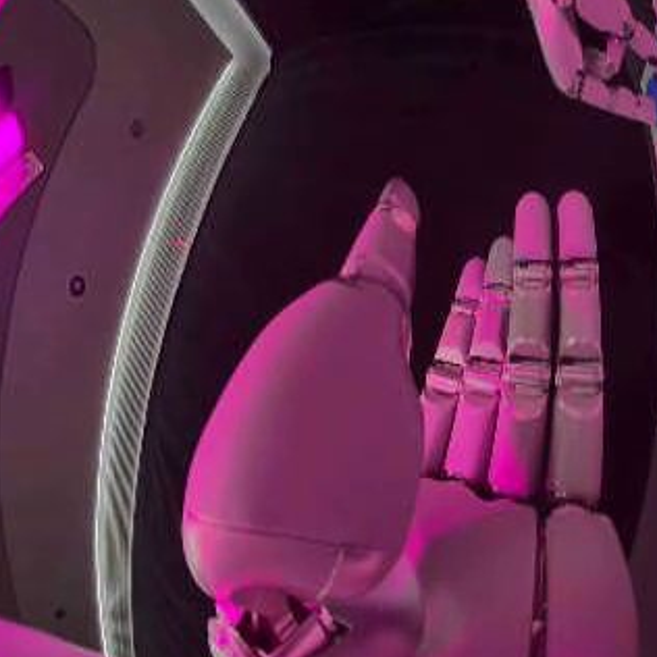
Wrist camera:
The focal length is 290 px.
Need depth of the point at (140, 377) from the camera.
=> 1.33 m
Is the point at (290, 146) located more distant from the camera compared to the point at (271, 65)? (yes/no)
=> No
How far is the point at (161, 350) from where the picture was taken?
=> 1.38 m
